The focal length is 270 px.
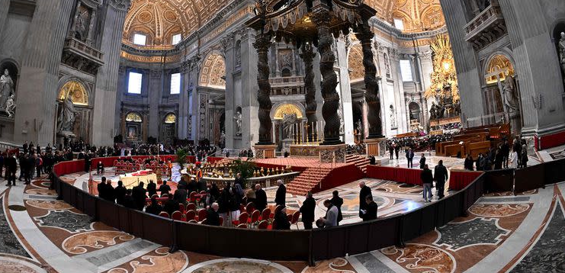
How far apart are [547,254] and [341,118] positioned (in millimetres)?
20969

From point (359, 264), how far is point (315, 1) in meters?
10.5

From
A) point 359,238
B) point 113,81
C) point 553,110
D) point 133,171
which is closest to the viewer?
point 359,238

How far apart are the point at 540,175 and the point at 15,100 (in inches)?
848

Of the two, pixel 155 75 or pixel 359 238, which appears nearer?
pixel 359 238

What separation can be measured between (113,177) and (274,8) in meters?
11.5

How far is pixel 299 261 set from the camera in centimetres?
410

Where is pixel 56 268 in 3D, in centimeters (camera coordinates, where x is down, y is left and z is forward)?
(180, 309, 371)

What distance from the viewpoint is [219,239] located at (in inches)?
167

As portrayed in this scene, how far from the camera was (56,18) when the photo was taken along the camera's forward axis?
15.4m

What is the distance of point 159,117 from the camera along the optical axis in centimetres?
3460

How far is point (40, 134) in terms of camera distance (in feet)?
48.4

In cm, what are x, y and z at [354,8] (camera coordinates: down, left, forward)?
(-581, -330, 1222)

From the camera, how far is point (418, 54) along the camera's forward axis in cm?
3316

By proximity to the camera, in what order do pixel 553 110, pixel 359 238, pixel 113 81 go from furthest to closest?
pixel 113 81 → pixel 553 110 → pixel 359 238

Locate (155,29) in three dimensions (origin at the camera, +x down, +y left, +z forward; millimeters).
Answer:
(-14029, 16555, 35301)

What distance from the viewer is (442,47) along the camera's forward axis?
2981 cm

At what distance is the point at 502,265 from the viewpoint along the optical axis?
3.42 metres

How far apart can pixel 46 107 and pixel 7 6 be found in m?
5.13

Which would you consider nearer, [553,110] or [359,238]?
[359,238]

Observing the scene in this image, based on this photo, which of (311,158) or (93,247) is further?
(311,158)

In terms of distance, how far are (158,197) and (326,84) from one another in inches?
290

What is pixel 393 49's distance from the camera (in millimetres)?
32236
